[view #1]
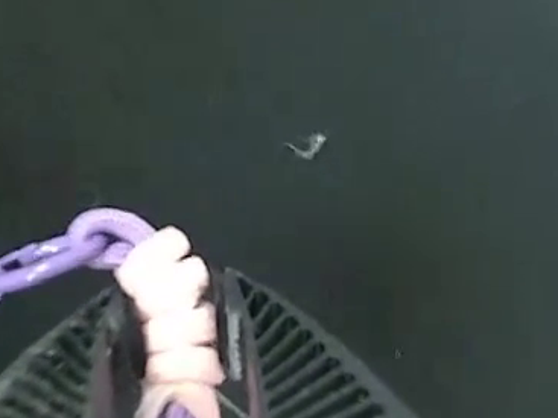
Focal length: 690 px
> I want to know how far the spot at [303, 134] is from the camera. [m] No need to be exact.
About 0.35 m from the camera.
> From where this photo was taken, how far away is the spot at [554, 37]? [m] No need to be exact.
0.44 m or so.
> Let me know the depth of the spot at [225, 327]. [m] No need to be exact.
Its depth is about 0.13 m.
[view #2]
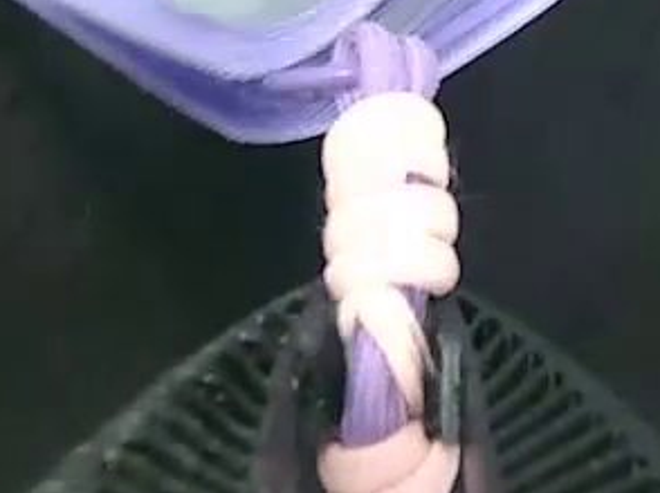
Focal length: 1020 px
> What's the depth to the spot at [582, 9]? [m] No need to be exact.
About 0.35 m from the camera.
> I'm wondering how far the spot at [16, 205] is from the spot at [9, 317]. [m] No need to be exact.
Just about 0.03 m.
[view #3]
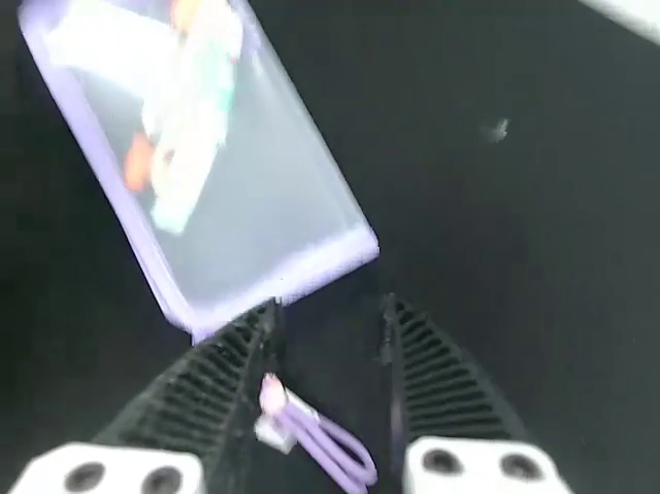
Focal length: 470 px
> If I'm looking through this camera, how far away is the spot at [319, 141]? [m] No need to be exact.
It's about 0.29 m away.
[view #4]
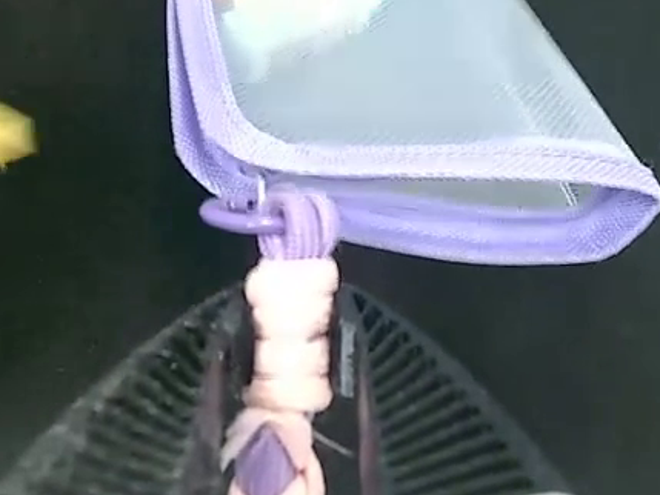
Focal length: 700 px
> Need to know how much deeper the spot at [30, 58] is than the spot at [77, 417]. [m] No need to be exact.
Estimated 0.18 m.
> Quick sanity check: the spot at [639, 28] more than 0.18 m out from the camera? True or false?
True
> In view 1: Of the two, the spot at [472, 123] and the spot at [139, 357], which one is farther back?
The spot at [472, 123] is further away.
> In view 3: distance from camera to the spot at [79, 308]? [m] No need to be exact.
The depth is 0.25 m.
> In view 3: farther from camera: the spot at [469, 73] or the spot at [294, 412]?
The spot at [469, 73] is farther.
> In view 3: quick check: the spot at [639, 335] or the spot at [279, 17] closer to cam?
the spot at [279, 17]
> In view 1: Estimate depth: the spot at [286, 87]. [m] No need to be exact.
The depth is 0.35 m.
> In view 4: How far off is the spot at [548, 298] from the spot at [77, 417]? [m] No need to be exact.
It's about 0.27 m.
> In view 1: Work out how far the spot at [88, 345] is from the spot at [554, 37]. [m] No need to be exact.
Close to 0.40 m.
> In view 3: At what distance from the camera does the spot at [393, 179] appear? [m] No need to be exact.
About 0.31 m.
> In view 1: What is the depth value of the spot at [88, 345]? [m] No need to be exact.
Maybe 0.11 m.
